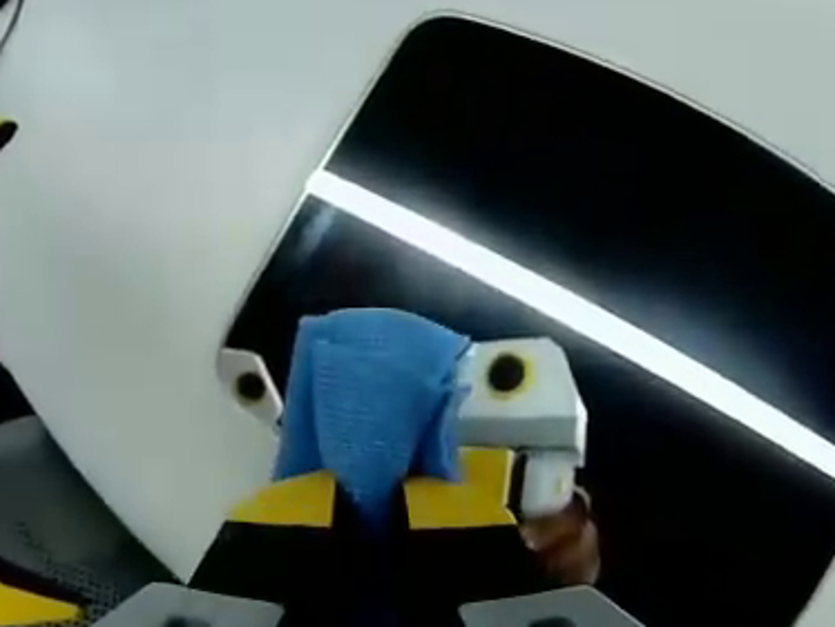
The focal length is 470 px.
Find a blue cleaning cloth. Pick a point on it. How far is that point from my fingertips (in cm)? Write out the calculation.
Where the fingertips would meet: at (389, 456), depth ≈ 12.8 cm
Blue cleaning cloth: at (371, 400), depth ≈ 10.4 cm
Ahead = object depth - fingertip depth = 10.4 - 12.8 = -2.4 cm
Right of the fingertips ≈ -0.6 cm
Down from the fingertips ≈ -2.4 cm
Straight-line distance = √(ahead² + right² + down²) = √((-2.4)² + (-0.6)² + (-2.4)²) = 3.4 cm
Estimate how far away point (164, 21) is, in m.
0.22
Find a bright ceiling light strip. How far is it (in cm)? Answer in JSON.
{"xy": [356, 199], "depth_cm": 15.3}
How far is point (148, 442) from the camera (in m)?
0.16
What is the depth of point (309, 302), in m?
0.15
